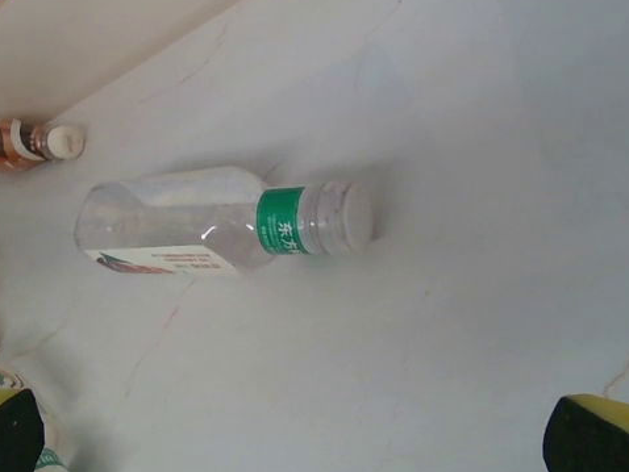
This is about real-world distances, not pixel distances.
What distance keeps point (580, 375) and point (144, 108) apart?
16.92 inches

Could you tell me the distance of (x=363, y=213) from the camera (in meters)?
0.293

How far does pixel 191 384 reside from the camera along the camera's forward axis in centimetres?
32.9

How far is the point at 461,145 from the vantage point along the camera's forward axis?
0.311 metres

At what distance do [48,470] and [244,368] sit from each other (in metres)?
0.136

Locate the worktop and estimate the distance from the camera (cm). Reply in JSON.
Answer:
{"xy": [499, 116], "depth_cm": 30.7}

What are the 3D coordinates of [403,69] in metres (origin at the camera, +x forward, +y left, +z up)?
(0.358, -0.061, 0.115)

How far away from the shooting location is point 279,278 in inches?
13.08

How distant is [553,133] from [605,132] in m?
0.025

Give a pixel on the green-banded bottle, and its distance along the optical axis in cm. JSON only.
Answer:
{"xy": [224, 228], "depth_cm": 30.5}

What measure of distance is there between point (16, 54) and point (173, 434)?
1.417ft

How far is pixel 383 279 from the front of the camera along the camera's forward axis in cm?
29.7

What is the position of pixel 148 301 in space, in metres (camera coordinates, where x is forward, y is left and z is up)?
(0.381, 0.125, -0.049)

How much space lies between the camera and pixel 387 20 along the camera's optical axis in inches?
15.19

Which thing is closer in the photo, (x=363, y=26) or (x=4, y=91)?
(x=363, y=26)

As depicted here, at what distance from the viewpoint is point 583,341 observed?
238 mm

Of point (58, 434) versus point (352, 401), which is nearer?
point (352, 401)

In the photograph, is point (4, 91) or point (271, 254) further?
point (4, 91)

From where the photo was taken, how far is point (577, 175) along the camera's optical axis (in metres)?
0.271
